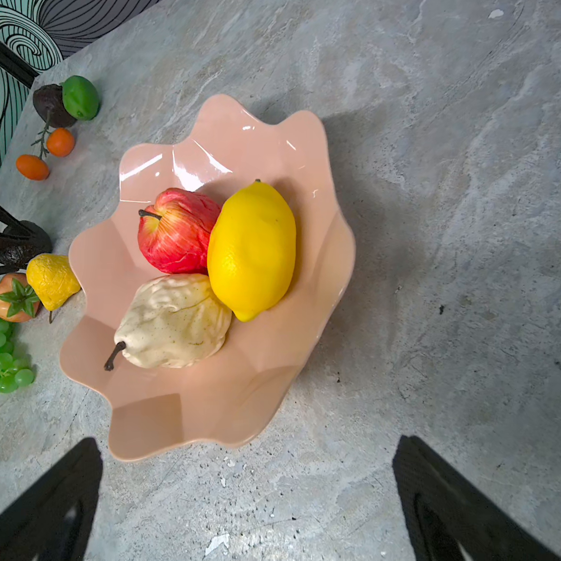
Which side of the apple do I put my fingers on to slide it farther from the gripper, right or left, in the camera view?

Right.

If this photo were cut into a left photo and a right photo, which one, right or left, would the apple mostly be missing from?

Right.

